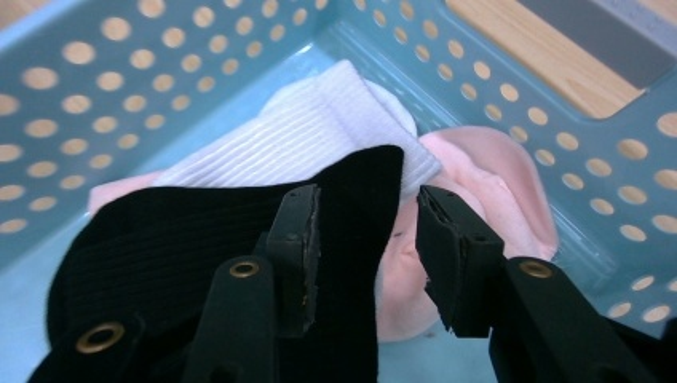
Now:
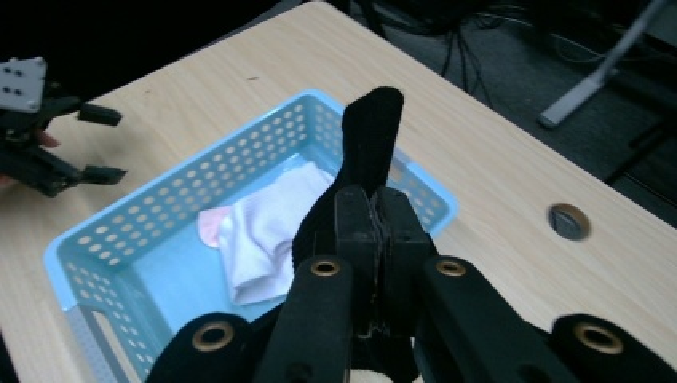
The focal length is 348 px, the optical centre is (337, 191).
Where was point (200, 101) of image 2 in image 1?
out of view
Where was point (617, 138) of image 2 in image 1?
out of view
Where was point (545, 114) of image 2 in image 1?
out of view
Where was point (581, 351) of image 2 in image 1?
on the gripper
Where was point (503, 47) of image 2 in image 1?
out of view
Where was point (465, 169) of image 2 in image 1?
out of view
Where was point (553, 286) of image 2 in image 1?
out of view
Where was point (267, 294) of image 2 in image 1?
out of view
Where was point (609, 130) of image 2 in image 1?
out of view
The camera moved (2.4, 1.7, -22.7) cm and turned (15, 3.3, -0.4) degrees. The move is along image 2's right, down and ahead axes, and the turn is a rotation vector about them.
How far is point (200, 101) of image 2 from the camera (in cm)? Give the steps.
Match in image 1: out of view, so can't triangulate
Estimated depth ≈ 49.1 cm
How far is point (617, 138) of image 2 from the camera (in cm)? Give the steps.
Match in image 1: out of view, so can't triangulate
Estimated depth ≈ 129.5 cm
